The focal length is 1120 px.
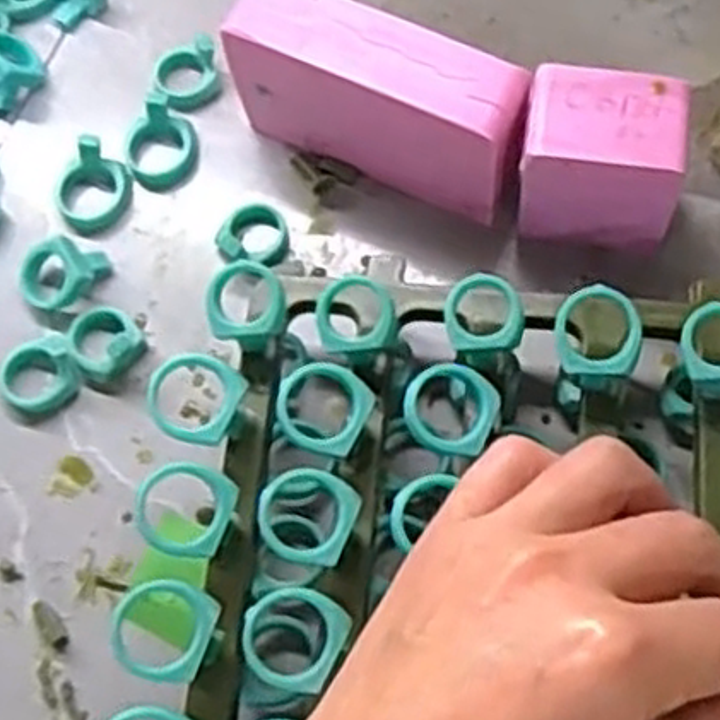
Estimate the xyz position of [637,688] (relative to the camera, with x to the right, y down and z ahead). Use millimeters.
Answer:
(60, 70, 244)

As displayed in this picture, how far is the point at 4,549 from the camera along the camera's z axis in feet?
1.316

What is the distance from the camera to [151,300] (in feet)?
1.410

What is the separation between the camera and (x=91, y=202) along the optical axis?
1.490 feet

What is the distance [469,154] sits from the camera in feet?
1.226

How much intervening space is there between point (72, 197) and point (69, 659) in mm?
173

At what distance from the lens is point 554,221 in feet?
1.313

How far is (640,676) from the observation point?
0.244 meters

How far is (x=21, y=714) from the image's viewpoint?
15.00 inches

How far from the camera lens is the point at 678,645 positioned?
24.9 cm

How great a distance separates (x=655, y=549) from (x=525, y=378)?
13.2cm

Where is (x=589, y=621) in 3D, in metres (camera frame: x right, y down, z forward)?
(0.050, 0.056, 0.244)

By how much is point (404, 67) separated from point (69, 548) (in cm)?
19.9

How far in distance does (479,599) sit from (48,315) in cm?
22.8

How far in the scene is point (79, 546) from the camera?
1.311ft

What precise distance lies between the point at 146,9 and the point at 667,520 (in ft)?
1.038

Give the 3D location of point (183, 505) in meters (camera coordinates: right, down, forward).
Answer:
(-0.059, 0.048, 0.395)
